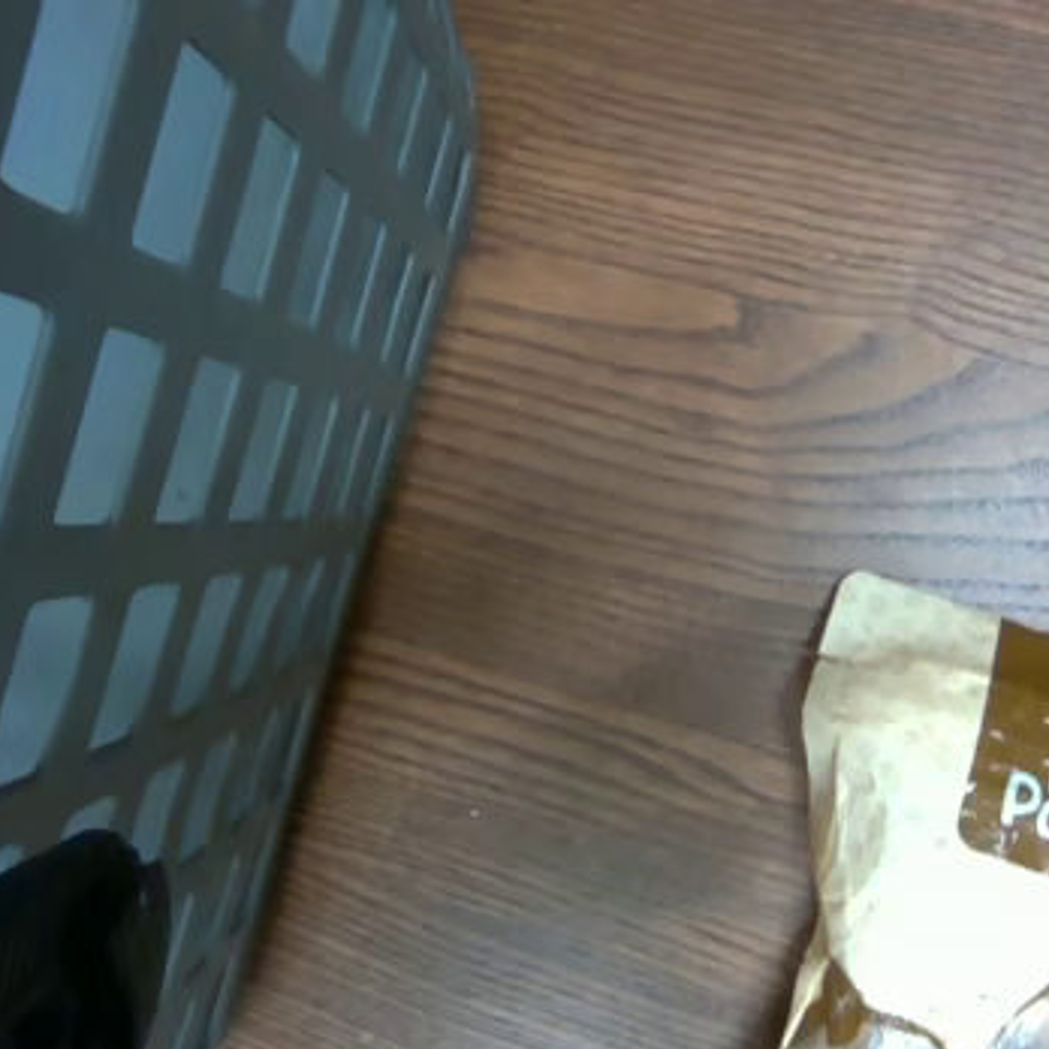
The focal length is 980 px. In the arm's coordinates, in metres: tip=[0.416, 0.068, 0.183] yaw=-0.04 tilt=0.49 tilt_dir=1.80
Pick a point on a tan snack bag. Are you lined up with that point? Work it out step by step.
Tan snack bag: at (1026, 752)
Where the gripper would land: (706, 676)
Gap right in the picture ~ 0.080 m
Gap up in the picture ~ -0.013 m
Picture right, in the arm's axes = (cos(yaw), sin(yaw)) = (cos(-0.04), sin(-0.04)) = (0.999, -0.040)
Picture up, in the arm's axes = (-sin(yaw), cos(yaw)) = (0.040, 0.999)
Move = gap right * picture right + gap up * picture up = 0.080 * (0.999, -0.040) + (-0.013) * (0.040, 0.999) = (0.079, -0.016) m
New position = tip + move = (0.416, 0.068) + (0.079, -0.016) = (0.495, 0.052) m
Length of the move = sqrt(0.079**2 + (-0.016)**2) = 0.081 m
Lined up (within 0.02 m)? 0.081 >= 0.02, so no
